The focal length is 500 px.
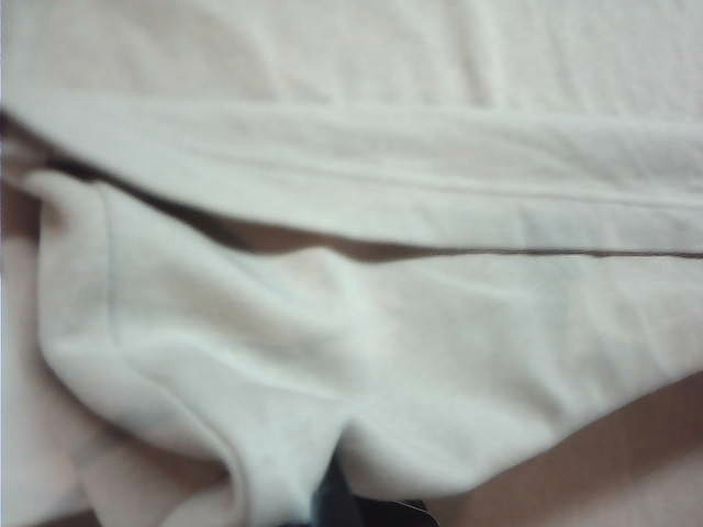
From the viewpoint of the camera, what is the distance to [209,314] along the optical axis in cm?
11.5

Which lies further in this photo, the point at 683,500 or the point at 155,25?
the point at 683,500

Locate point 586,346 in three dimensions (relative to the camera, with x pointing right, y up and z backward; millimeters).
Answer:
(83, -30, -185)

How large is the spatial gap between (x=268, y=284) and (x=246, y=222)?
17mm

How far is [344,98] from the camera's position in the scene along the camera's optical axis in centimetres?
16.4

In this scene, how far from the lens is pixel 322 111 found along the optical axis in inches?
5.99

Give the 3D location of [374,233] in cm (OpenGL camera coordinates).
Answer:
(0.4, 1.0, -14.9)

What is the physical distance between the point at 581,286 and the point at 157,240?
0.491 feet

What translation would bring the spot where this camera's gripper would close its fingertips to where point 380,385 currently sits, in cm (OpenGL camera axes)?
(1.5, 0.2, -5.2)

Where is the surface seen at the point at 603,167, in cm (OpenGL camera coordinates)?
(9.5, 3.8, -19.6)

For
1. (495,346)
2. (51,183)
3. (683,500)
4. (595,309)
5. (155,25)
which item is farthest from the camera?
(683,500)

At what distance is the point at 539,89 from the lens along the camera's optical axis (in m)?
0.199

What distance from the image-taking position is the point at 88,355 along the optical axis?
0.329ft

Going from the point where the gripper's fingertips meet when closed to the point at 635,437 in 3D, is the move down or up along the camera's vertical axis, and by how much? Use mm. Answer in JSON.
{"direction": "down", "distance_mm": 350}

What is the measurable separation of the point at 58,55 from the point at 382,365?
12.3 cm

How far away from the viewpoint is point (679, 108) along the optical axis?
23.3 centimetres

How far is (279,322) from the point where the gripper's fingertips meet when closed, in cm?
4.0

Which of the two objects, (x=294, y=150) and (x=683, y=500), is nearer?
(x=294, y=150)

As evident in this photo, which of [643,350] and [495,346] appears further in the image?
[643,350]

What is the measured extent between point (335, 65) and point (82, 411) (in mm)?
124

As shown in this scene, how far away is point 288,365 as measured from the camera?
0.128 m

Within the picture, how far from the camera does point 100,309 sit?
0.342 ft

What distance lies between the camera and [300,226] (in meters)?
0.138

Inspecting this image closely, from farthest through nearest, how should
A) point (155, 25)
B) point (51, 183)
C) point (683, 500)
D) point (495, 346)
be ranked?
point (683, 500) > point (495, 346) > point (155, 25) > point (51, 183)

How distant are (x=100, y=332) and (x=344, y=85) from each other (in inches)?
4.21

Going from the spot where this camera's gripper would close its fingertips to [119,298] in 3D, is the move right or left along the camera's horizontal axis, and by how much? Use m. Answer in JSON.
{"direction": "left", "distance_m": 0.042}
